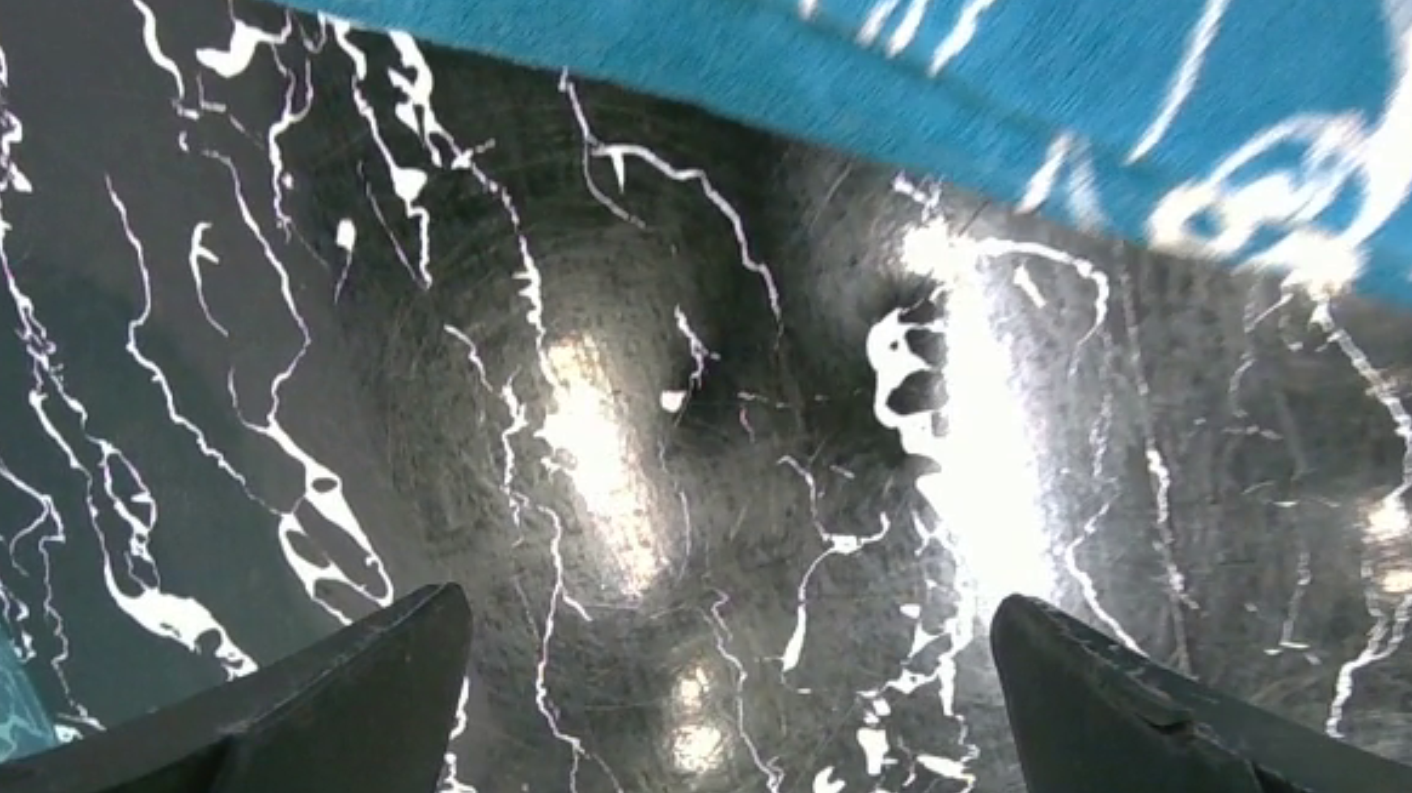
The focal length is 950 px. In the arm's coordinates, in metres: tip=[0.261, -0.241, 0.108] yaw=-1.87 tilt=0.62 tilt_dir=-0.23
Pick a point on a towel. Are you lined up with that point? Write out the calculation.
Towel: at (1270, 90)
Spot straight below the gripper: (753, 482)
Error right in the picture ≈ 0.107 m
Error up in the picture ≈ 0.092 m
Picture right, in the arm's axes = (cos(yaw), sin(yaw)) = (cos(-1.87), sin(-1.87)) = (-0.295, -0.956)
Picture up, in the arm's axes = (-sin(yaw), cos(yaw)) = (0.956, -0.295)
Move = error right × picture right + error up × picture up = 0.107 × (-0.295, -0.956) + 0.092 × (0.956, -0.295) = (0.056, -0.129) m
Target = tip + move = (0.261, -0.241) + (0.056, -0.129) = (0.317, -0.370) m
Distance to move = √(0.056² + (-0.129)²) = 0.141 m
Lined up (within 0.02 m)? 0.141 ≥ 0.02, so no
